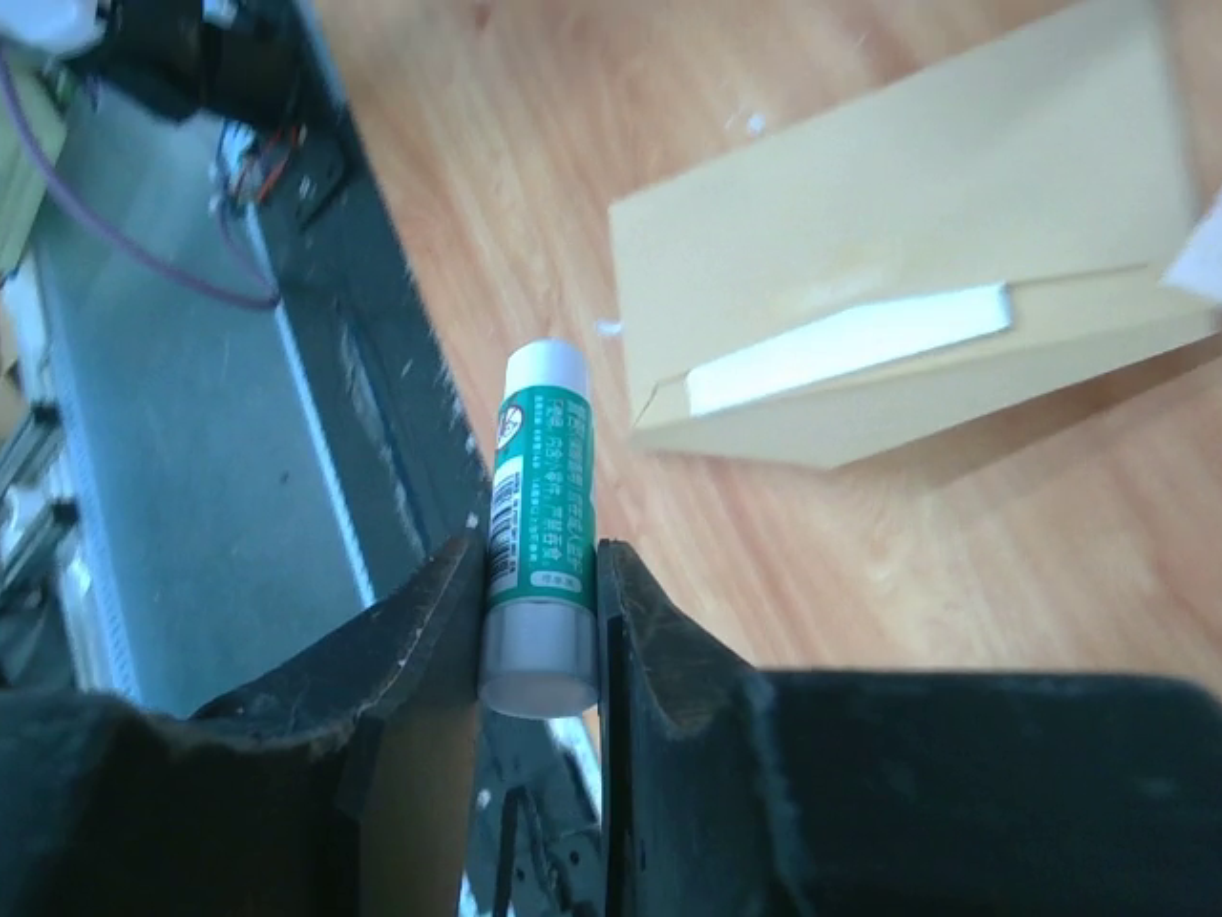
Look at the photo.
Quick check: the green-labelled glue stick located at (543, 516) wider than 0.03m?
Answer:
no
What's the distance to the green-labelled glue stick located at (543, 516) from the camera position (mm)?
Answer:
140mm
